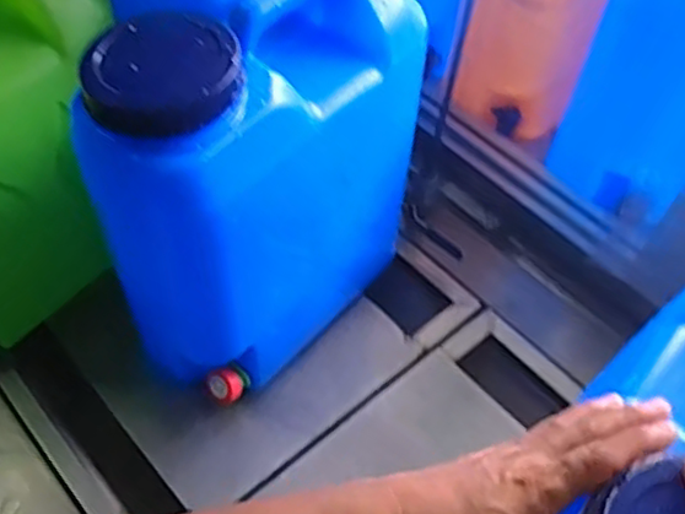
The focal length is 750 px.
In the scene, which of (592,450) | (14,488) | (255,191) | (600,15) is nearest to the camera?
(592,450)

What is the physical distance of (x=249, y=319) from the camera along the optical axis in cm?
71.7

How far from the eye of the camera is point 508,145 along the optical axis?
1.119 m

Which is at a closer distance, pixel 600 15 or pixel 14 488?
pixel 14 488

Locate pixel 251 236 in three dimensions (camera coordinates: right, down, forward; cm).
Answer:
(-7.7, -1.7, 62.6)

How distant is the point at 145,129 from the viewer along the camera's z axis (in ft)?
1.759

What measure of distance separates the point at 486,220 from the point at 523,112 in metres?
0.180

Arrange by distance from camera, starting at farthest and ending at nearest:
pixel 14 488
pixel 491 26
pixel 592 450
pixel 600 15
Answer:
pixel 491 26 > pixel 600 15 > pixel 14 488 > pixel 592 450

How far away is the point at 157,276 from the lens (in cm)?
70.3

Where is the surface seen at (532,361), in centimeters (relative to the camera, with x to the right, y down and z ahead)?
(23.5, 13.1, 94.4)

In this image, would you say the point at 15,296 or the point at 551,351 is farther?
the point at 551,351

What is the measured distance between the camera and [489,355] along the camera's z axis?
94.5cm

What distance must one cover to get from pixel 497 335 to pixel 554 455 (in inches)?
21.10

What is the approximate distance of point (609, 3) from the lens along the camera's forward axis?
35.86 inches

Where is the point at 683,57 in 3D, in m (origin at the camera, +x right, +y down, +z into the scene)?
(0.378, -0.221, 0.871)

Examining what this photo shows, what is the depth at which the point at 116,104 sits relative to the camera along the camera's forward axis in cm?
52.7

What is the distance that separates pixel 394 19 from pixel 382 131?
0.344 ft

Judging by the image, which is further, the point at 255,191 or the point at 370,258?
the point at 370,258

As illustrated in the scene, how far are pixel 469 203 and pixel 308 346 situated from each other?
1.123 feet

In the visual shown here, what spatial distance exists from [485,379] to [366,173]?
33.3 centimetres

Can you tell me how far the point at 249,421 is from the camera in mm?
872

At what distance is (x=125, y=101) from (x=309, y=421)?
47.4 centimetres

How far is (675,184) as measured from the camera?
875mm
